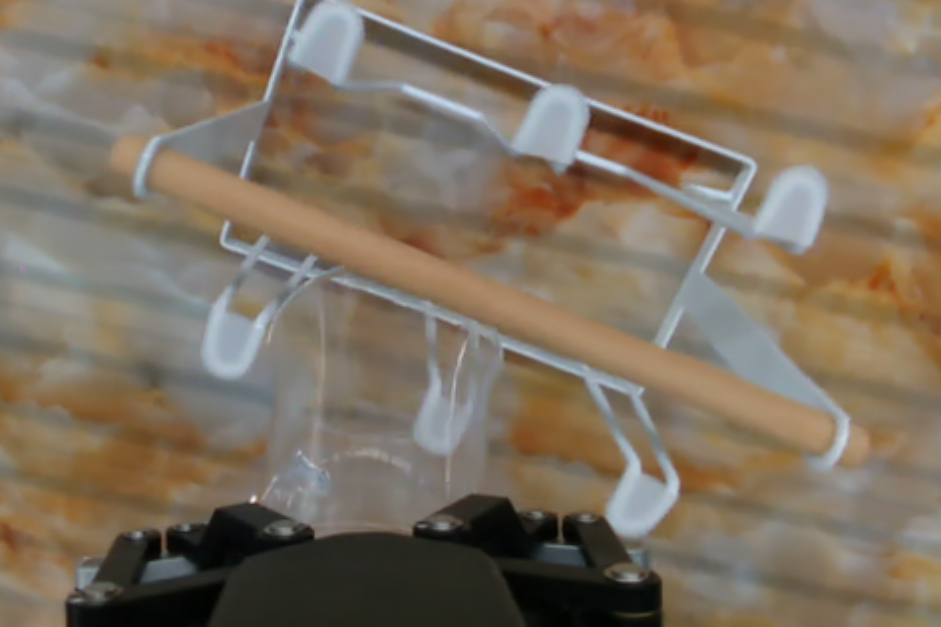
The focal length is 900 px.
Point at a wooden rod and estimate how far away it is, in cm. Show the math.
Position in the image: (257, 208)
Edges: (152, 167), (832, 438)
Apparent span = sqrt((832 - 152)^2 + (438 - 167)^2) = 732 px
True span: about 22.5 cm
Distance = focal length * true span / apparent span = 900 * 22.5 / 732 = 27.7 cm
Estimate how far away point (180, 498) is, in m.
0.518
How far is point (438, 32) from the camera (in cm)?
44.1
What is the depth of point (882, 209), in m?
0.448
